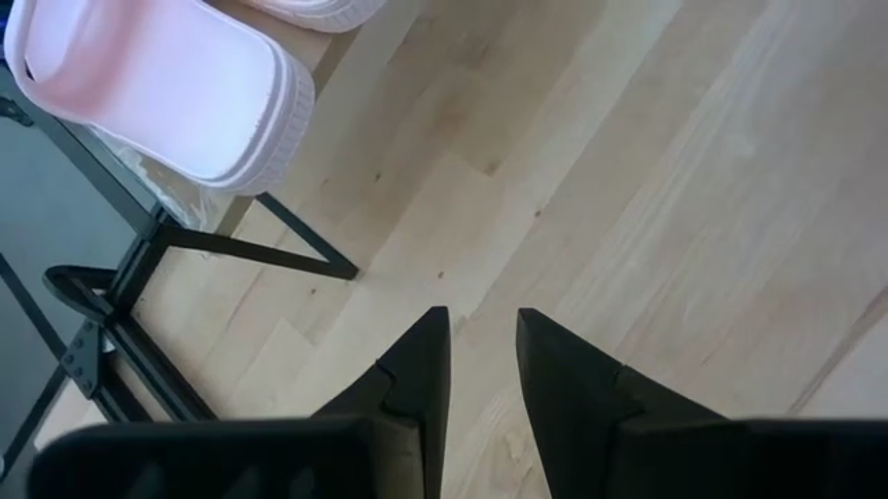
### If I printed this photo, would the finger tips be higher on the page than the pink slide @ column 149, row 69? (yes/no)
no

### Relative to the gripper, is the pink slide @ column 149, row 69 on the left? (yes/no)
yes

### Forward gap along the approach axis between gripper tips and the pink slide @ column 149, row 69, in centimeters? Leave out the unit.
15.6

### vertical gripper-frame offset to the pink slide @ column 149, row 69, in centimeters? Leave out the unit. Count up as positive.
6.7

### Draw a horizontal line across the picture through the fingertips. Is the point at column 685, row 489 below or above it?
below

